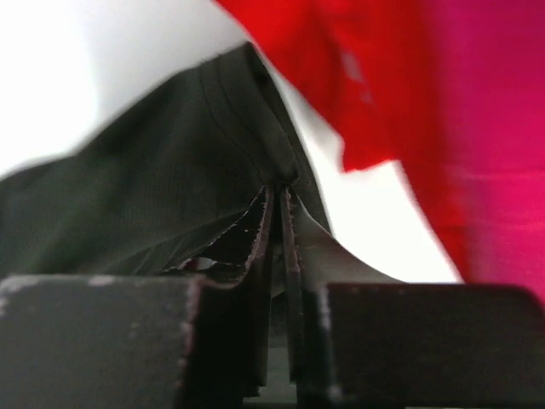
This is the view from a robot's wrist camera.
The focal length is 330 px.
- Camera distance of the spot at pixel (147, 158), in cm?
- I'd say 16.2 centimeters.
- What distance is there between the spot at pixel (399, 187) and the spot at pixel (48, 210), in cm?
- Around 18.9 centimeters, point to point.
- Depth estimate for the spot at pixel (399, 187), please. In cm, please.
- It's roughly 17.6 centimeters from the lens.
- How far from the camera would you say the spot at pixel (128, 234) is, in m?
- It's about 0.172 meters away.
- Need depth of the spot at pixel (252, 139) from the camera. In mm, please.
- Somewhere near 154 millimeters.
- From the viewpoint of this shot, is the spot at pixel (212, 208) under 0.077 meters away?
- No
